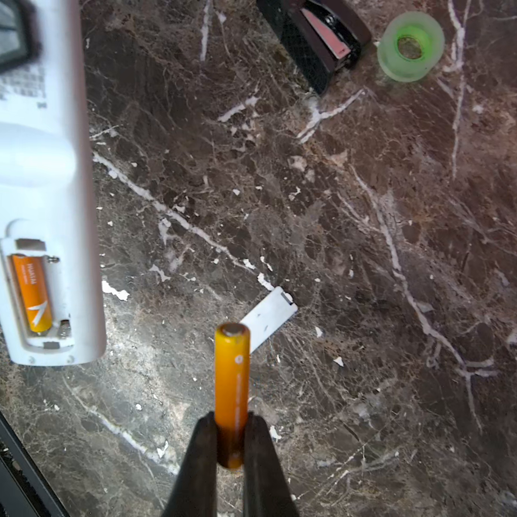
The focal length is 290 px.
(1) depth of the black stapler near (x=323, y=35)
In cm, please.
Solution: 23.9 cm
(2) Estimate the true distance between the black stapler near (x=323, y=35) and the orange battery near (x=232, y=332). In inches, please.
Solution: 10.4 in
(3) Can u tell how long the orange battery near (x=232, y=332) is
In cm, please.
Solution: 4.1 cm
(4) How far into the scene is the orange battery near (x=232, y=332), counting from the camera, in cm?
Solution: 8.1 cm
